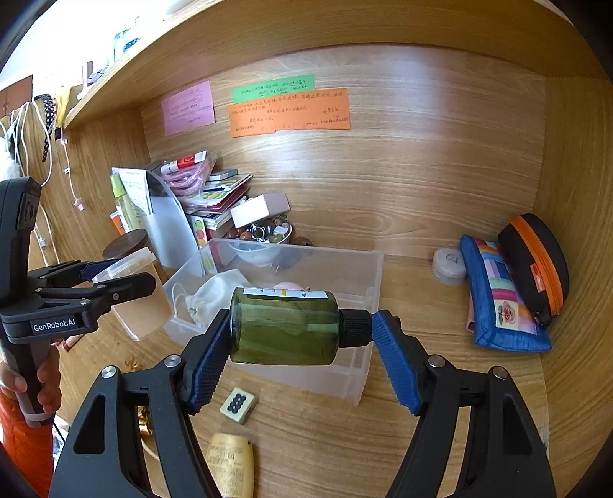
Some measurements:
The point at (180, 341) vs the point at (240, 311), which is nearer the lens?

Of the point at (180, 341) and the point at (240, 311), the shallower in depth is the point at (240, 311).

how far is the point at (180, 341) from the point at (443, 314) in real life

The estimated distance from the point at (180, 341) to the point at (443, 314) is 0.355 m.

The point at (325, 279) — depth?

In this image, the depth of the point at (325, 279) is roughly 0.326 m.

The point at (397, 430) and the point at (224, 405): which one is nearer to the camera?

Checking the point at (397, 430) against the point at (224, 405), the one with less depth is the point at (397, 430).

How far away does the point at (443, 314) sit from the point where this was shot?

Looking through the camera, the point at (443, 314) is about 0.275 m away.

